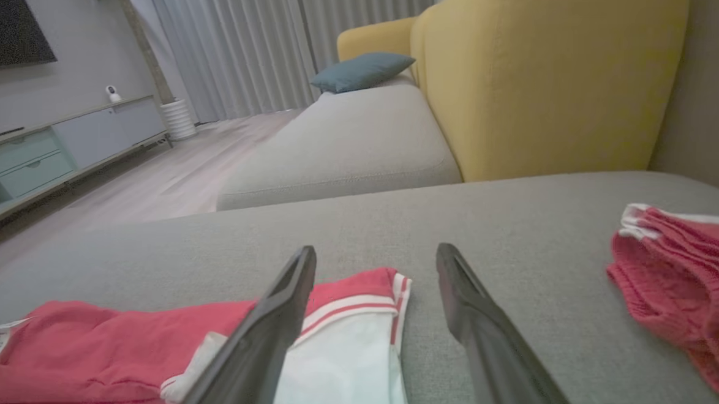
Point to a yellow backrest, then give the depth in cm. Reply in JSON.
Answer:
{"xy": [549, 78], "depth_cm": 45.4}

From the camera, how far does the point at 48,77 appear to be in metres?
2.301

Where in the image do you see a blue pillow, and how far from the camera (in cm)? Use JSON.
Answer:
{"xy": [363, 71], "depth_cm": 164.6}

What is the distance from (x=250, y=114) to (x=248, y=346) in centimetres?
425.8

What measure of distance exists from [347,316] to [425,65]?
1.467m

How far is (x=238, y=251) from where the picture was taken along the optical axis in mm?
356

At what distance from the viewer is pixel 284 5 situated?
3376mm

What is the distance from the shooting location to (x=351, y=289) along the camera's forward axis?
23.2 cm

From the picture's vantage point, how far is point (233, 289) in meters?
0.293

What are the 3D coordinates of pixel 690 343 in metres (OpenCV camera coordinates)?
(0.194, 0.082, 0.153)

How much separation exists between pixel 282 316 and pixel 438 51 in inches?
40.15

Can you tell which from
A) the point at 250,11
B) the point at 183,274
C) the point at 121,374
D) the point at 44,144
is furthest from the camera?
the point at 250,11

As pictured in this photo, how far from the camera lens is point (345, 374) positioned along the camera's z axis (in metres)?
0.180

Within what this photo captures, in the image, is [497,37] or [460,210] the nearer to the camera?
[460,210]

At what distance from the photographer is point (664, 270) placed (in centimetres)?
19.0

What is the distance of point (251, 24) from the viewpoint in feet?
11.451

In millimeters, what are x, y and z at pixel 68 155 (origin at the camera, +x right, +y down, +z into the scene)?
(-1956, -311, 2063)

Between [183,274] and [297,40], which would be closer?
[183,274]

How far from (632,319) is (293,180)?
1.947 feet
